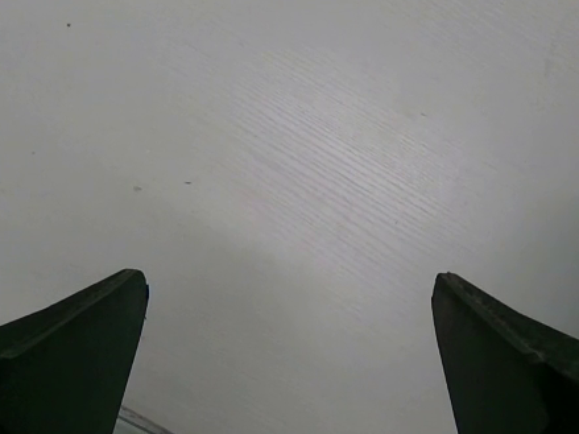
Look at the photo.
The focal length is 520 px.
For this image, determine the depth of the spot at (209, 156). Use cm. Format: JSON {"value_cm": 37.4}
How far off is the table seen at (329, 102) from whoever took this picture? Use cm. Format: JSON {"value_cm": 38.5}
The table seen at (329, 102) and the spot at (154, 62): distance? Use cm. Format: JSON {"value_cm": 12.9}
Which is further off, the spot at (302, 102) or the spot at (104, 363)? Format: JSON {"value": "spot at (302, 102)"}
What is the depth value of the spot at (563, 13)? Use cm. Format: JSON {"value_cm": 40.5}
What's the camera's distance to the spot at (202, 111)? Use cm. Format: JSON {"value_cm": 37.6}
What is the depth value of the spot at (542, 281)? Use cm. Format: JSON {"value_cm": 39.3}
